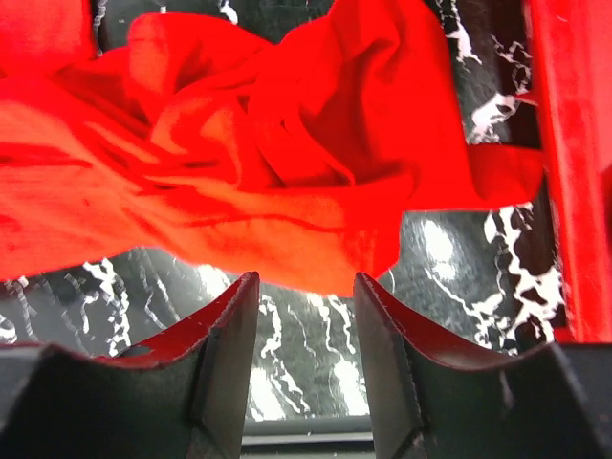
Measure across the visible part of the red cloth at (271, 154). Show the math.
True size ≈ 13.9 cm
Endpoints: (271, 44), (271, 280)
Size in the image = 280 - 44 = 236 px
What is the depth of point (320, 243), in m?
0.221
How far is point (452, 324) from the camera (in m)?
0.256
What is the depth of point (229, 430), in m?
0.099
